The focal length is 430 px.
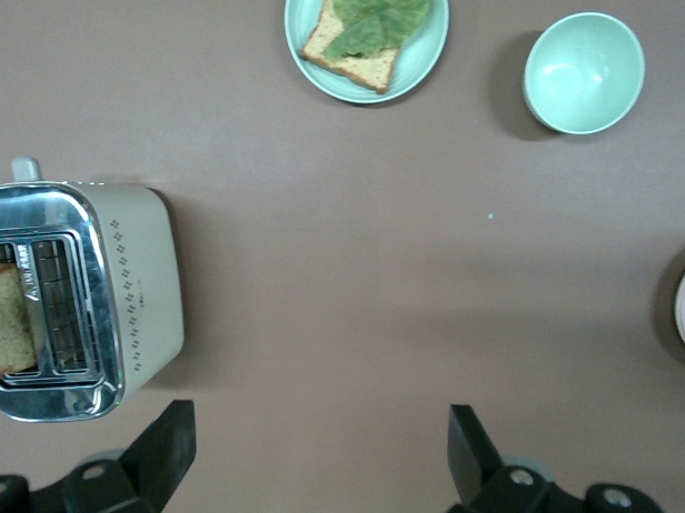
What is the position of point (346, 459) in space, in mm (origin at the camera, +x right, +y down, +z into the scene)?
(6, 300, 629)

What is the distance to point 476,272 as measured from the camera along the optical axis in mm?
584

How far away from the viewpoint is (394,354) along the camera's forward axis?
60.4cm

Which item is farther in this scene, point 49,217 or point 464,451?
point 49,217

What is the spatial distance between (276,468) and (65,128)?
564 mm

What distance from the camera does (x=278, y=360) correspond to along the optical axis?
0.614 metres

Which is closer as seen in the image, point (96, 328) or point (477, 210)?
point (96, 328)

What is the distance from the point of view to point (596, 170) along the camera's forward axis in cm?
56.0

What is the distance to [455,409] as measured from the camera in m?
0.141

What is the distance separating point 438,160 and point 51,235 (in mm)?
449

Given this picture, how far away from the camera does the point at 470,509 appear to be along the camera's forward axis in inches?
3.35

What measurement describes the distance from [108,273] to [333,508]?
18.61 inches

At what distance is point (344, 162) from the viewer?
57.5cm

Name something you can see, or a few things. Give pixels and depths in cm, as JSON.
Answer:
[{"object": "toaster", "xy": [85, 292], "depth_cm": 43.2}]

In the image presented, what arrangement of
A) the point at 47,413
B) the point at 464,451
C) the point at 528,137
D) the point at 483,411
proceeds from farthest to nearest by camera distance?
the point at 483,411 → the point at 528,137 → the point at 47,413 → the point at 464,451

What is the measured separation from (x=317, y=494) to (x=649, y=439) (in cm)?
49.0

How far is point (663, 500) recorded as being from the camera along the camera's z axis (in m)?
0.611

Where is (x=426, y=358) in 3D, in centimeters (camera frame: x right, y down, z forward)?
(11.9, 14.3, 60.3)
